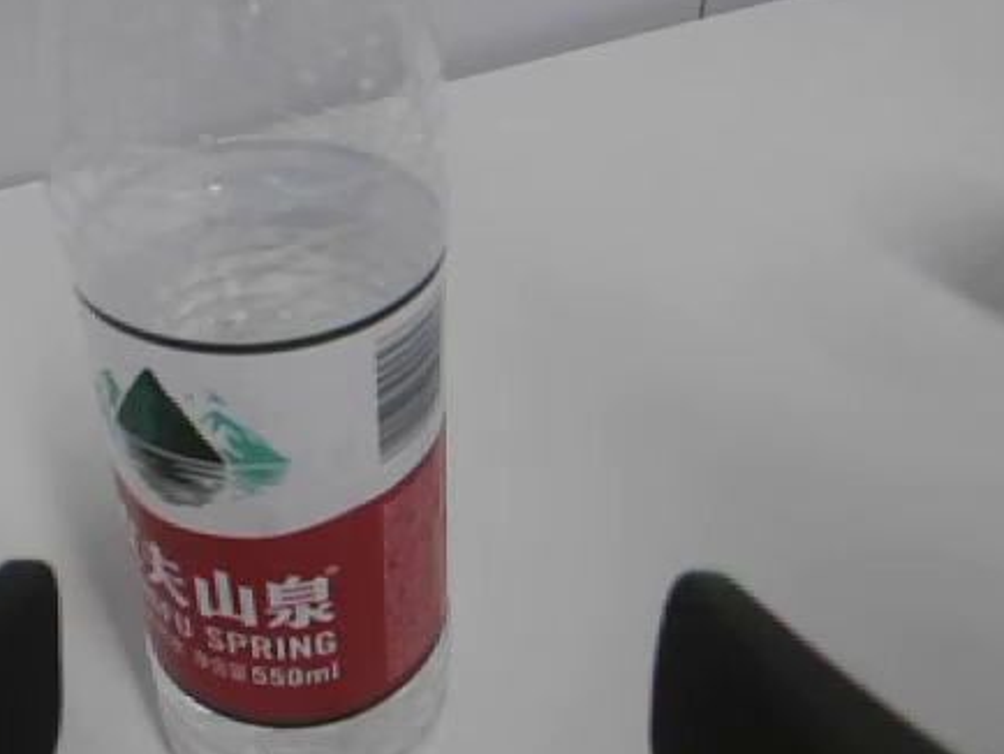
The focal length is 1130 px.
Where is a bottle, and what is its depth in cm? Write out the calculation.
Location: (246, 183)
Endpoints: (82, 310), (441, 308)
Apparent span = √((441 − 82)² + (310 − 308)²) = 359 px
Real span ≈ 5.3 cm
Depth = focal length × real span / apparent span = 1130 × 5.3 / 359 = 16.7 cm
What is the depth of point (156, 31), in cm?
46.2
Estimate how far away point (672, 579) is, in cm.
27.0
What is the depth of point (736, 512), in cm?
28.7
